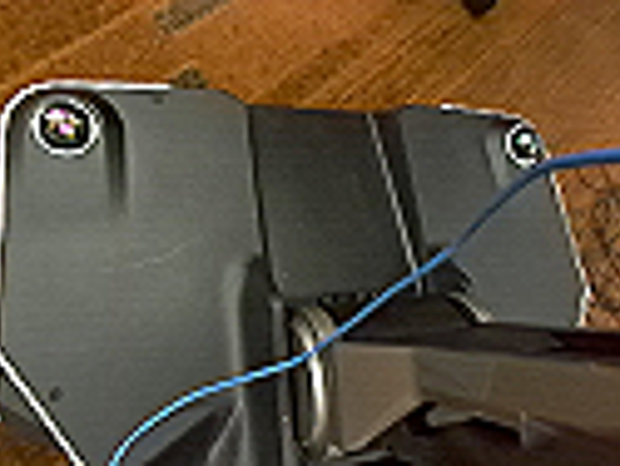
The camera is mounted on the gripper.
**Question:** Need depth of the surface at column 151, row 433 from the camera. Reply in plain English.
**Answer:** The depth of the surface at column 151, row 433 is 36.4 centimetres.

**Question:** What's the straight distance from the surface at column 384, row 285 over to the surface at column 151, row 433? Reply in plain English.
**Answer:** In the real scene, the surface at column 384, row 285 and the surface at column 151, row 433 are separated by 27.5 centimetres, point to point.

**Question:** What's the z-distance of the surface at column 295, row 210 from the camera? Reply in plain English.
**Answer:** From the viewpoint of this photo, the surface at column 295, row 210 is 49.3 centimetres away.

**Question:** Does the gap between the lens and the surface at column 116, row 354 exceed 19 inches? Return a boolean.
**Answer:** False

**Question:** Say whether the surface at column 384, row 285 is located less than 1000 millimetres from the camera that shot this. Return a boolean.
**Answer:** True

